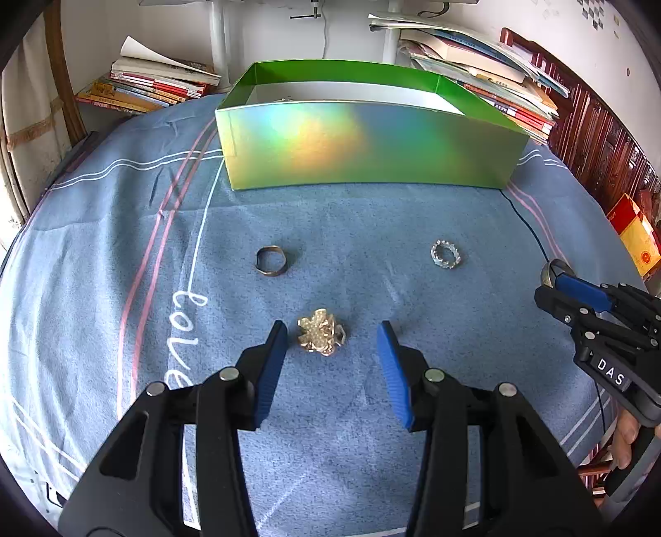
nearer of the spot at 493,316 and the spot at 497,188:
the spot at 493,316
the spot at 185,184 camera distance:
0.201 meters
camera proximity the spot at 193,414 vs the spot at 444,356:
the spot at 193,414
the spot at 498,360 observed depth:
0.120 meters
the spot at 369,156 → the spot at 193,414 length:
0.191 meters
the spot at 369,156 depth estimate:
0.181 meters
